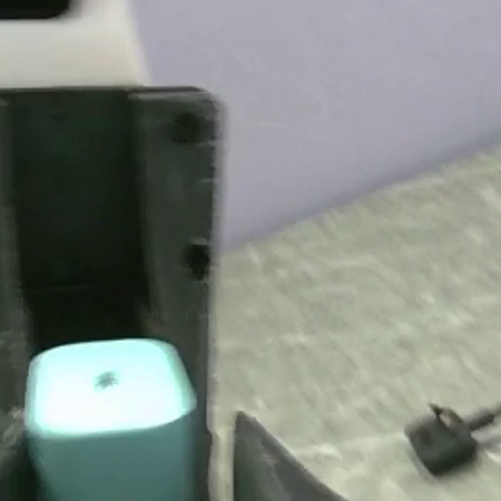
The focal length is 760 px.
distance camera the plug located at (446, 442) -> 46.4 cm
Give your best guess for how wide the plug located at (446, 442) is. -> 3.6 cm
